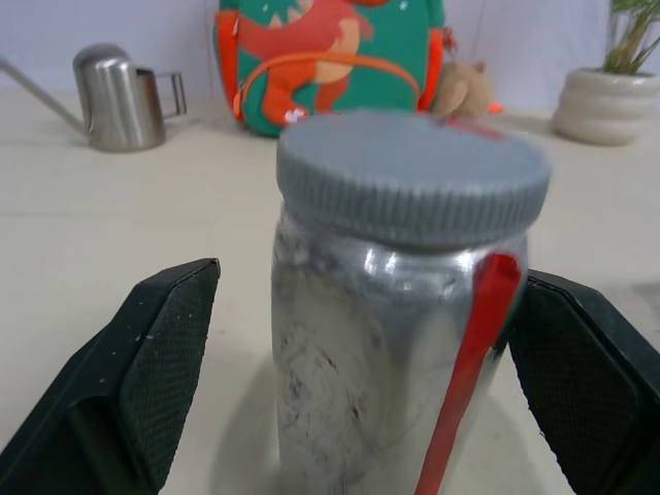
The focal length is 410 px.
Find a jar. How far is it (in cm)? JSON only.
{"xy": [408, 211], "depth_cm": 5.7}
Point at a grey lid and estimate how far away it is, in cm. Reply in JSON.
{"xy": [388, 177], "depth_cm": 5.7}
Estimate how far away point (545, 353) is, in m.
0.078
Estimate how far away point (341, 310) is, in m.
0.066
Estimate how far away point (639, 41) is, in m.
0.476
